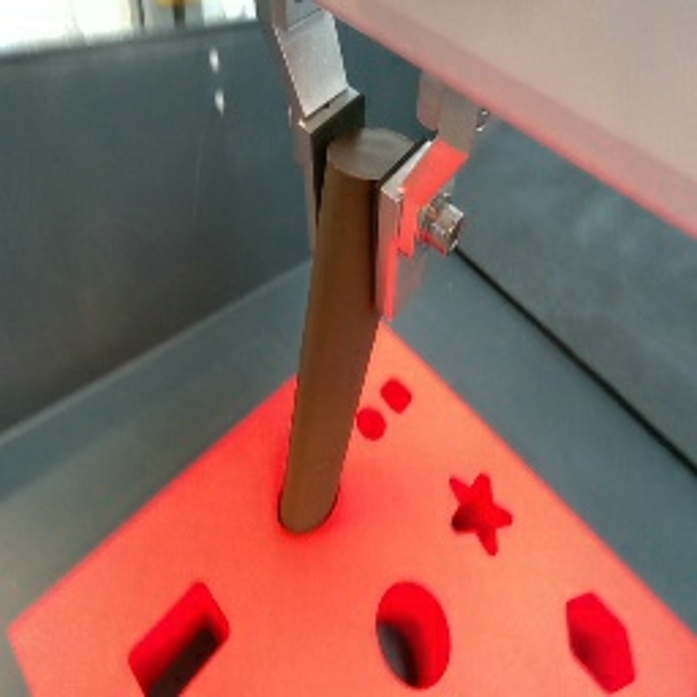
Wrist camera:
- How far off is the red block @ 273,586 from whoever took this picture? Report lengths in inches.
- 7.6 inches
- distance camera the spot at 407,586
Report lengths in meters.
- 0.207 meters
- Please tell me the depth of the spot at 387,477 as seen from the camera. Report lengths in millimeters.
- 233 millimeters
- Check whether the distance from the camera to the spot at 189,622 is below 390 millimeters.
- yes
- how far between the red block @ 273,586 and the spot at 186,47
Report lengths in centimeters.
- 24.3 centimeters
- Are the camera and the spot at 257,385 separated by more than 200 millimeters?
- yes
